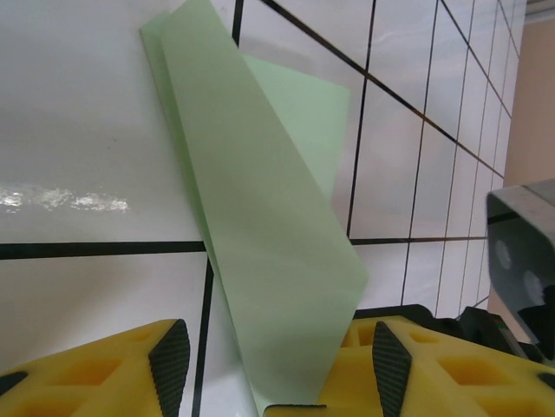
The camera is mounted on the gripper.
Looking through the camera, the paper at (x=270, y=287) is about 135 mm away.
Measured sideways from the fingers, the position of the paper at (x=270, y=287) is 4 mm to the left.
